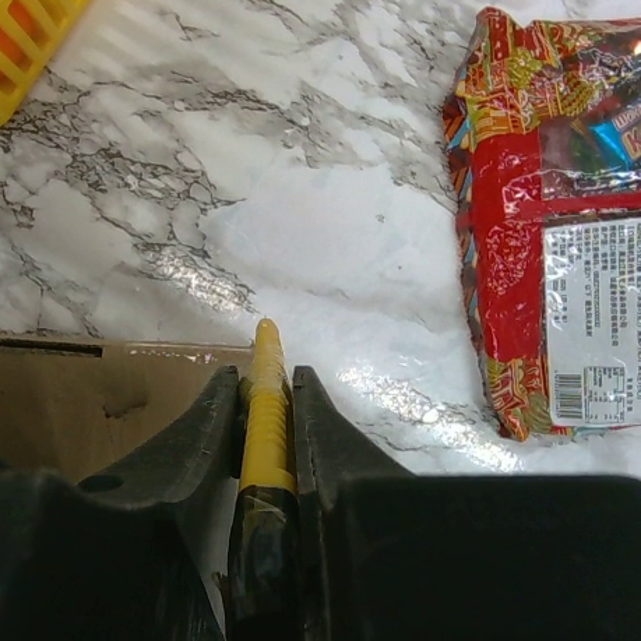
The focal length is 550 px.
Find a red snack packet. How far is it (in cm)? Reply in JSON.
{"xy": [588, 130], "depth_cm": 25.6}
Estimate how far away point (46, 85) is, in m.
0.287
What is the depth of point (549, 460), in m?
0.281
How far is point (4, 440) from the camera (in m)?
0.216
